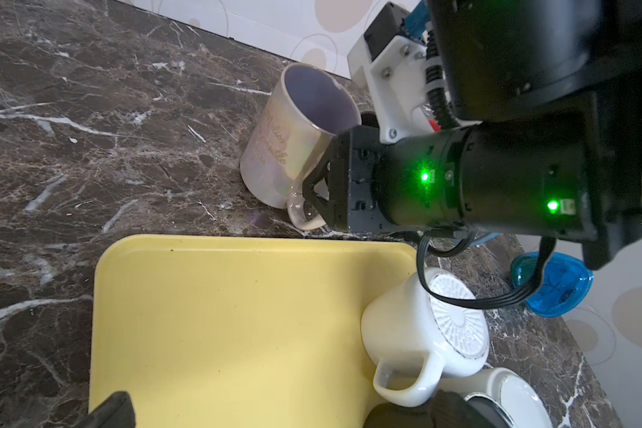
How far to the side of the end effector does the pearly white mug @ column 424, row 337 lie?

11.7 cm right

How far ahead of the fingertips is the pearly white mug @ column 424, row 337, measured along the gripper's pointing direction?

Roughly 12.5 cm

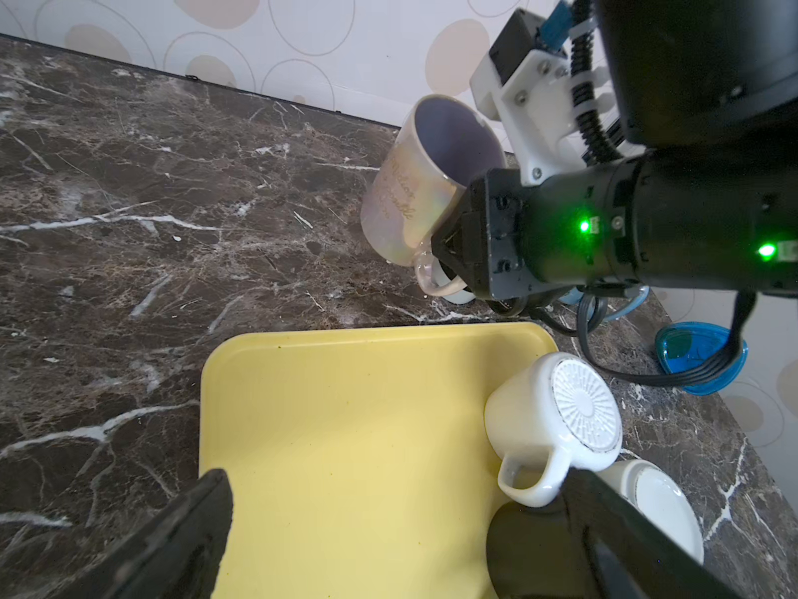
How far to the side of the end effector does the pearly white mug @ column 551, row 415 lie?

11.9 cm right

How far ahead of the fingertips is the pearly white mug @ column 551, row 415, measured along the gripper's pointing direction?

Roughly 13.1 cm

